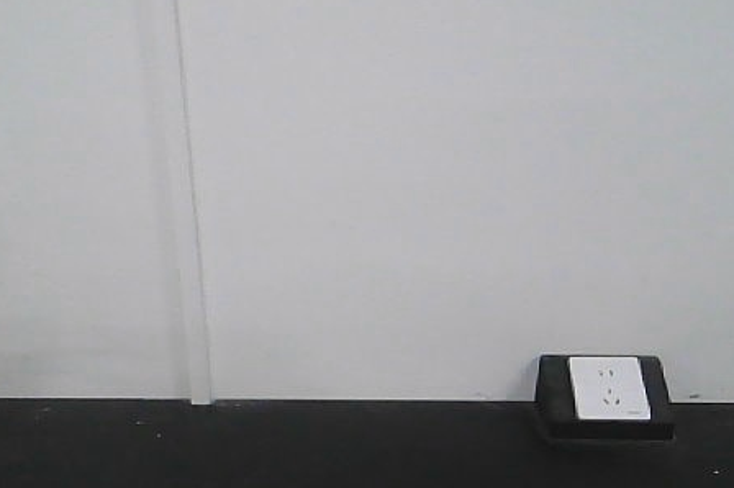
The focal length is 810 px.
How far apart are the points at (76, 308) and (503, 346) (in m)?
0.54
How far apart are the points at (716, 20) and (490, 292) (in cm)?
37.8
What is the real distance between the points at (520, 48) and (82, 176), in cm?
51.6
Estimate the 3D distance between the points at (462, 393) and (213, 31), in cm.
52.6
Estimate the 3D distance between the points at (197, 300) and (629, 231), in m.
0.53
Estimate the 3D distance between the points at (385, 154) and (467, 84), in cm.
11.7
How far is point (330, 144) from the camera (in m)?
0.91
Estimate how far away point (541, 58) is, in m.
0.88
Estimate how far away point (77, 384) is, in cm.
105.7
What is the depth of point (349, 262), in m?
0.97
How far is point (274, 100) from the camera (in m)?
0.90
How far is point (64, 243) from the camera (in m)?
0.98
